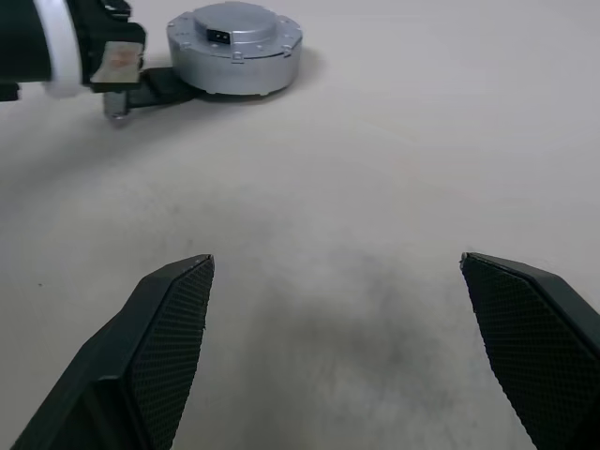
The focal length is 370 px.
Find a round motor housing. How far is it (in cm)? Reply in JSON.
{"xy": [232, 47], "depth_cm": 21.9}
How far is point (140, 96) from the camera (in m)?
0.222
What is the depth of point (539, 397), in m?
0.069
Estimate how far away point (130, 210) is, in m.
0.174
